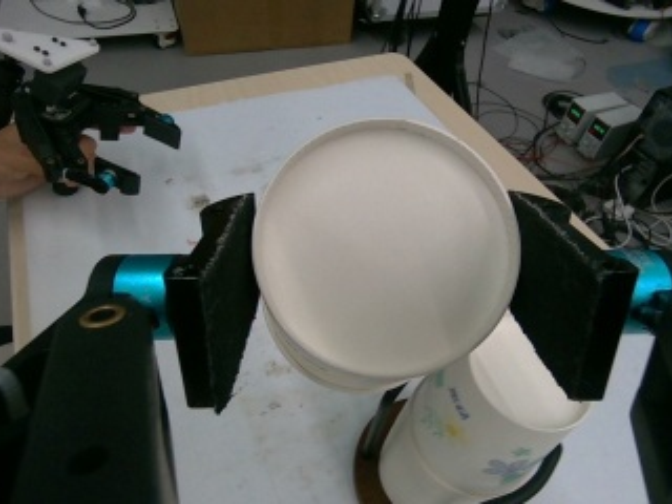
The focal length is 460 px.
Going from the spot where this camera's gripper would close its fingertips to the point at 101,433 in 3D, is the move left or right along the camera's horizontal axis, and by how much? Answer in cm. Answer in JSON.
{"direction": "left", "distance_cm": 3.7}

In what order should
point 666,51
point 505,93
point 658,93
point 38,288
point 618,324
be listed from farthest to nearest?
point 666,51
point 505,93
point 658,93
point 38,288
point 618,324

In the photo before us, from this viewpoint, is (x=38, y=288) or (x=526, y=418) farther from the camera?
(x=38, y=288)

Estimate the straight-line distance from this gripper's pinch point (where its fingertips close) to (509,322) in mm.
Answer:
105

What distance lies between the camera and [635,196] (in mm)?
1471

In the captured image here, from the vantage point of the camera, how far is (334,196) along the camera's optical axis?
0.095 metres

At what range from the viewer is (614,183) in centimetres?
150.6

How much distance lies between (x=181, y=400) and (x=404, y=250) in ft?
1.030

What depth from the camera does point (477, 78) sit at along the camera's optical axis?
2.050m

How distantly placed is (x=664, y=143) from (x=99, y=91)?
1.530 meters

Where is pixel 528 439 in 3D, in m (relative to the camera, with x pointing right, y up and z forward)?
(0.073, -0.071, 0.171)

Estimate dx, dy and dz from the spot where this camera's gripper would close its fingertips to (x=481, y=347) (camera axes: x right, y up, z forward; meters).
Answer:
(0.049, -0.033, 0.073)

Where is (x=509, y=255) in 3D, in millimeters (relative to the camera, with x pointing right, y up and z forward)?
(36, -1, 93)

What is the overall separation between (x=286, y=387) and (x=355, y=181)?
300mm

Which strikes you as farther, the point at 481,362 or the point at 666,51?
the point at 666,51

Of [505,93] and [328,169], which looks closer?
[328,169]

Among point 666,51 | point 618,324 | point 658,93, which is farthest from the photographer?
point 666,51

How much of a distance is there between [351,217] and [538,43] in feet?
8.769

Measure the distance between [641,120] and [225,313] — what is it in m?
1.698

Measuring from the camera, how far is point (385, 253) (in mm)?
94

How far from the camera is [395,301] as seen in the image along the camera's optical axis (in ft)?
0.302

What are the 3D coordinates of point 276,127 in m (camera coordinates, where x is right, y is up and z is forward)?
(-0.076, 0.161, 0.587)

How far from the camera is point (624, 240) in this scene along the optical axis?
4.526ft

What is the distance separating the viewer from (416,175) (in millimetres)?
96

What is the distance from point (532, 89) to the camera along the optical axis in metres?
2.014

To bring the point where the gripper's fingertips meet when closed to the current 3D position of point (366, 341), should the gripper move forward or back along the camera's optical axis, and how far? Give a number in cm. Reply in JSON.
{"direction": "back", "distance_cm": 2.1}

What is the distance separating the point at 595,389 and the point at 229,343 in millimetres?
68
